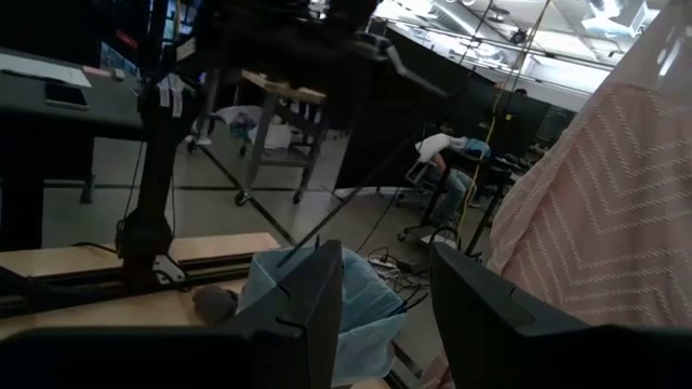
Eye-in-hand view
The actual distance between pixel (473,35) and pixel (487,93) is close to 2.79 m.
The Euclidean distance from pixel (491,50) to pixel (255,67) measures 5.54 m.
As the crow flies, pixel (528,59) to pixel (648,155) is 4.87 m.
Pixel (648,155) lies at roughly 0.90 m from the camera.
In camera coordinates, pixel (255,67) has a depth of 0.31 m.
